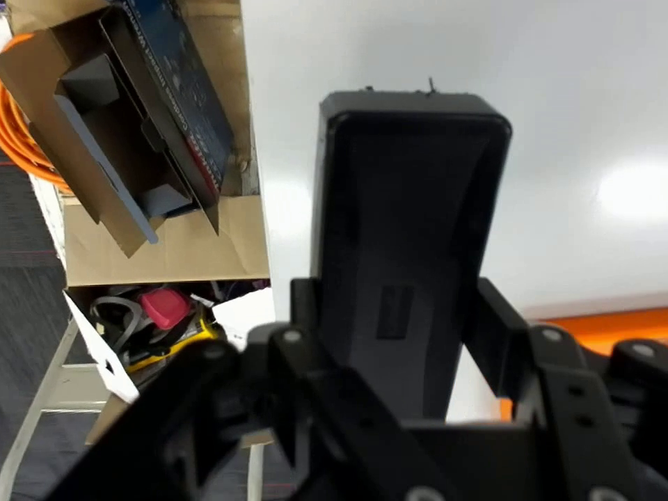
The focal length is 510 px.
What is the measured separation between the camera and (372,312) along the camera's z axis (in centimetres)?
15.9

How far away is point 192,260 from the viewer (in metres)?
0.978

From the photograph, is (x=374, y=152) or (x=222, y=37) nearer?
(x=374, y=152)

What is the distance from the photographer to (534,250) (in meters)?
0.263

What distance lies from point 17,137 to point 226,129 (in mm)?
462

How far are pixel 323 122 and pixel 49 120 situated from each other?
70.4cm

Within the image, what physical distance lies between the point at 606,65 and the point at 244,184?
1024 millimetres

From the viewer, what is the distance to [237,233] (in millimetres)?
993

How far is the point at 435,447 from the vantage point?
0.092m

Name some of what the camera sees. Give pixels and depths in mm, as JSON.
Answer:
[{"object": "eraser", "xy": [408, 187], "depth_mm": 142}]

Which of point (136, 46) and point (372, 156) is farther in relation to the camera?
point (136, 46)

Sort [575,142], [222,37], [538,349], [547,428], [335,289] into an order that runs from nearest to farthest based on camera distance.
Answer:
[547,428], [538,349], [335,289], [575,142], [222,37]

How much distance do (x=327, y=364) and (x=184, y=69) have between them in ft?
2.845

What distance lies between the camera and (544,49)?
20.0 centimetres

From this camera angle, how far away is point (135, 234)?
0.836 metres

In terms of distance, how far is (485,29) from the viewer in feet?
0.635

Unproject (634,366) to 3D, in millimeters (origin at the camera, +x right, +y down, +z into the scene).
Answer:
(66, 26, 118)

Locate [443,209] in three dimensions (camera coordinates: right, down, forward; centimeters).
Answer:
(3.0, -1.2, 14.6)
